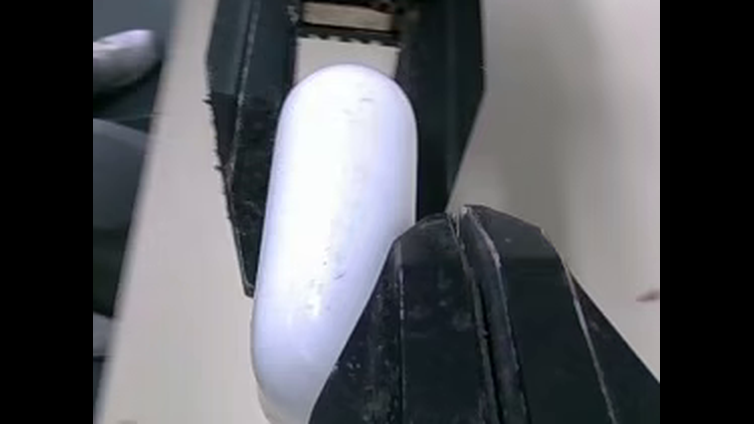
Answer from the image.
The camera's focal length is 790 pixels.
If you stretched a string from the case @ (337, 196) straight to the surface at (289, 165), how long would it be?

About 0.9 cm.

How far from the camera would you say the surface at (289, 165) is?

About 10.4 cm.

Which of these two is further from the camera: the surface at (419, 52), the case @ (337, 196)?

The surface at (419, 52).

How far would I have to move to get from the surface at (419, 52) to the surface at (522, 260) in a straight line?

About 7.5 cm.

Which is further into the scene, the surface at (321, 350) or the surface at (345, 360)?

The surface at (321, 350).

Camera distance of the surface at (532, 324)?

About 6.9 cm.

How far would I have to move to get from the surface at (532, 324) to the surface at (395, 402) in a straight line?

About 1.4 cm.

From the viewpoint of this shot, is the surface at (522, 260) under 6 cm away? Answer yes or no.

No.

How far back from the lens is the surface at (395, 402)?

About 6.5 cm.

